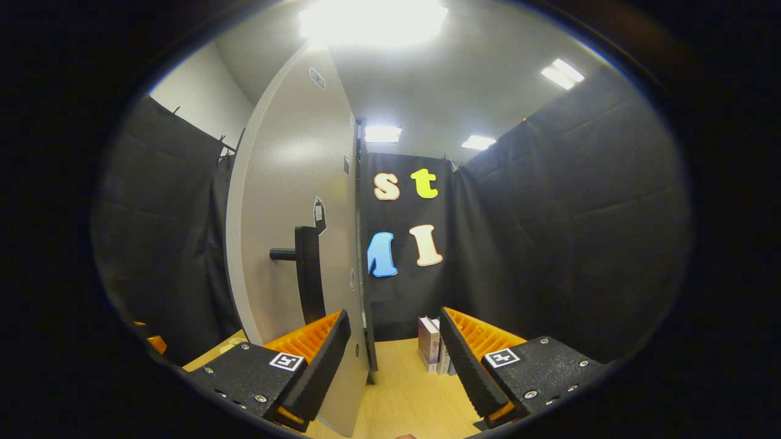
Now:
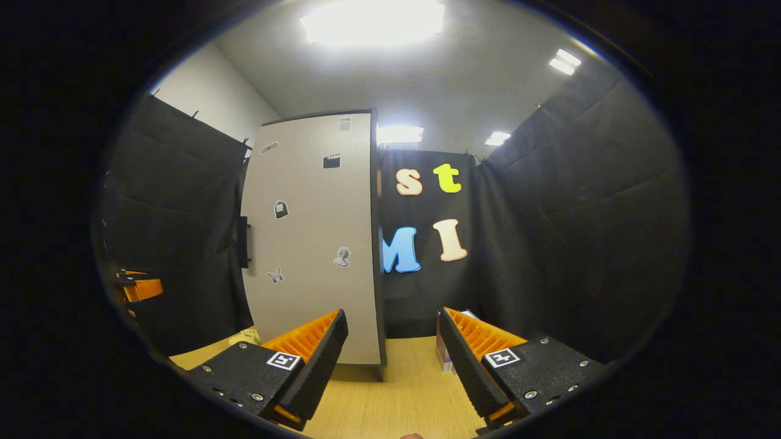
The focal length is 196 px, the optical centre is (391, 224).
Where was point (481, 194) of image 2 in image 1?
[457, 201]
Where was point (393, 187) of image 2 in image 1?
[371, 191]
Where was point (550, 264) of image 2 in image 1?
[523, 271]
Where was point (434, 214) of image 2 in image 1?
[410, 220]
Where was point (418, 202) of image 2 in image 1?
[394, 207]
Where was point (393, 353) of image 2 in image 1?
[379, 356]
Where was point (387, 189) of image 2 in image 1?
[365, 193]
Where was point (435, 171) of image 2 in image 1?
[413, 175]
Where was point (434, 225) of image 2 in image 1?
[411, 231]
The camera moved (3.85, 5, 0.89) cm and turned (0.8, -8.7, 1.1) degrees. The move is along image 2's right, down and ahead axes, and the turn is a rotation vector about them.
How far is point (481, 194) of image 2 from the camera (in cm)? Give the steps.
Same point in image 1: (457, 201)
Lens distortion: too large to triangulate
Depth by eye: about 120.3 cm
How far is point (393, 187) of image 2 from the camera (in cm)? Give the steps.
Same point in image 1: (371, 191)
Lens distortion: small
Corrected for the turn = (371, 191) rotated by (-0.8, 8.7, -1.1) degrees = (400, 194)
Disparity in x = 400 - 393 = 7 px, too small to triangulate
Depth by eye: about 120.5 cm
